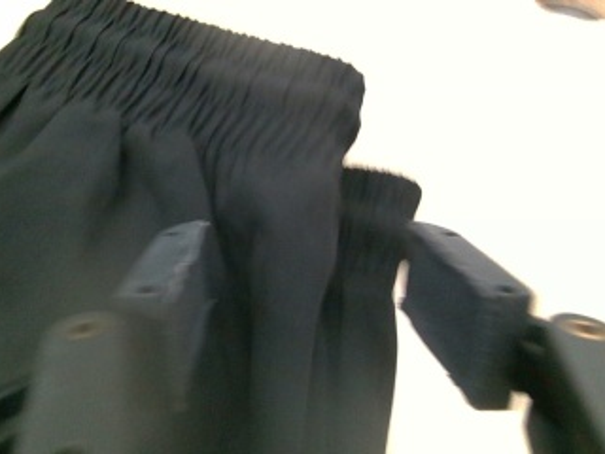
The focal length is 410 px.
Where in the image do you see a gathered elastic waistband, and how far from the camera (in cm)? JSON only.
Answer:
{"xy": [182, 114], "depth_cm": 15.3}

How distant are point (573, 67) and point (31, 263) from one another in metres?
0.255

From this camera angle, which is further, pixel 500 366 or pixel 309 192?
pixel 309 192

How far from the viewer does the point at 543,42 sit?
22.2cm

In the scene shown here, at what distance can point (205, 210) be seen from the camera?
13.2cm

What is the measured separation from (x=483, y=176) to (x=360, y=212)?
0.073 metres

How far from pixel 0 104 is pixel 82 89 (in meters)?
0.034

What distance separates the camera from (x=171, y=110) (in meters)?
0.153

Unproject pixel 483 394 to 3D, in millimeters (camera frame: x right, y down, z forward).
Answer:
(31, 29, 72)

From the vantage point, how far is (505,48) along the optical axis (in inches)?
8.66

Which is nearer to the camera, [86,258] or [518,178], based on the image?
[86,258]

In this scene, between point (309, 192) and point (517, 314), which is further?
point (309, 192)

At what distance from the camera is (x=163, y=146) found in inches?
5.71

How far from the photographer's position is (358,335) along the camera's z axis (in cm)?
11.7

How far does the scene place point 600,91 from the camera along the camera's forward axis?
0.204 m

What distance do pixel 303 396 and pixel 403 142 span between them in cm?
12.7

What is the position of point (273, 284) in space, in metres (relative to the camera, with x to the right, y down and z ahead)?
(-0.009, 0.016, 0.118)

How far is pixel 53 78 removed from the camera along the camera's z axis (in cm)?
15.6
